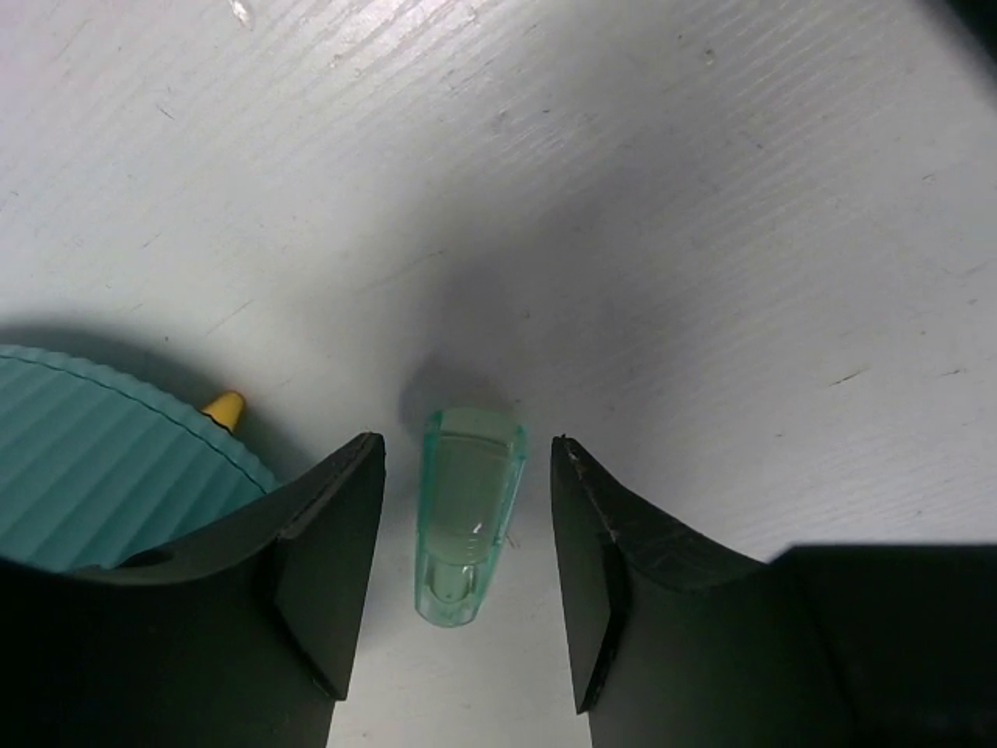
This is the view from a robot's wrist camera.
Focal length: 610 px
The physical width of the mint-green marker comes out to 2.6cm.
